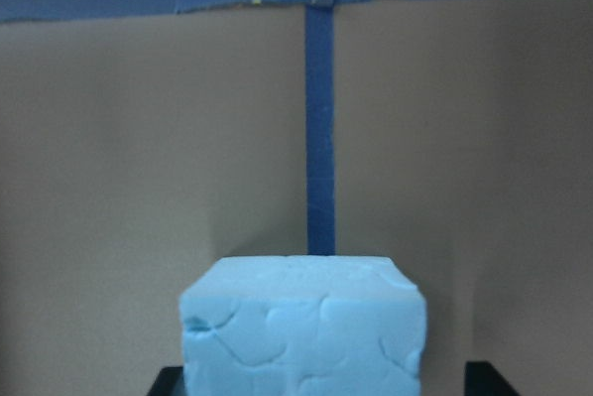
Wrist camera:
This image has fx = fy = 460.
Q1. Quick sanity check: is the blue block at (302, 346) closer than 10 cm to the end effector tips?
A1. Yes

